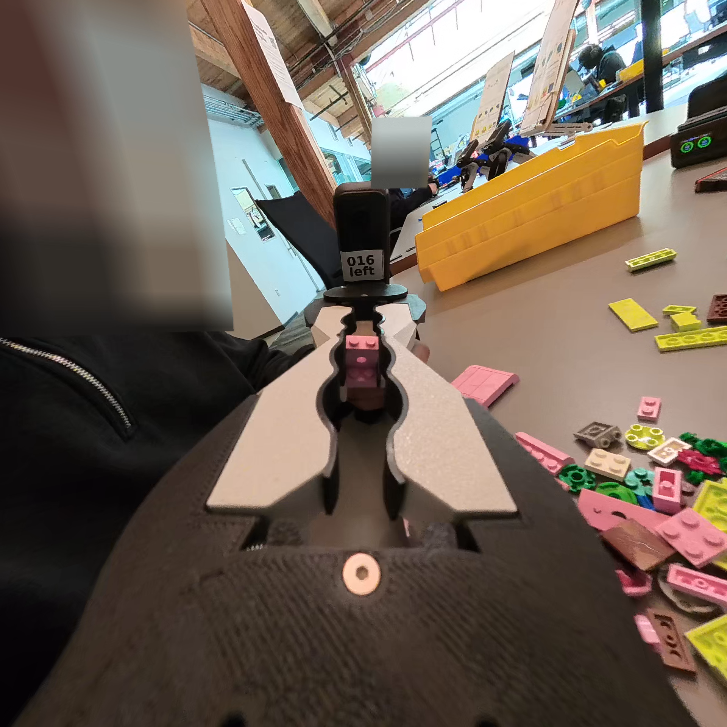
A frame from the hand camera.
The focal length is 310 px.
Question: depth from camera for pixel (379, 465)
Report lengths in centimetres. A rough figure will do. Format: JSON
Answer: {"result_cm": 25}

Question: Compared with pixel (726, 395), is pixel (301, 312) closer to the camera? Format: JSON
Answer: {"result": false}

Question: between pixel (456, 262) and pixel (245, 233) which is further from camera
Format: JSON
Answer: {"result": "pixel (245, 233)"}

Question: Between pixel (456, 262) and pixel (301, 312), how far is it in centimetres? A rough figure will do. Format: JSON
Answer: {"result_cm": 453}

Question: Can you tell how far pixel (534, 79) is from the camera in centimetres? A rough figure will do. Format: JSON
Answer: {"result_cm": 113}

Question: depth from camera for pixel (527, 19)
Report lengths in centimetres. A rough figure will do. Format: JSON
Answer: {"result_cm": 435}

